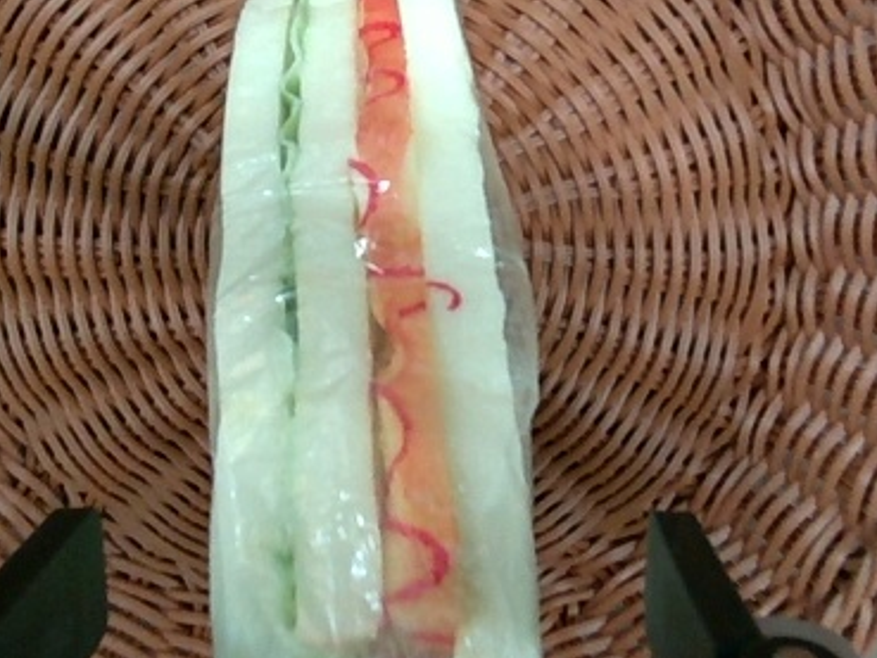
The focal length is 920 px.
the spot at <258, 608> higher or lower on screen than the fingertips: lower
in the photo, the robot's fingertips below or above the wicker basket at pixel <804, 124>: below
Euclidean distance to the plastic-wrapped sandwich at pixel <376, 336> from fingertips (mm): 38
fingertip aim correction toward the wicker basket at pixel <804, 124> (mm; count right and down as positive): [98, -67]
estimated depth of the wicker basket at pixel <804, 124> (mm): 223
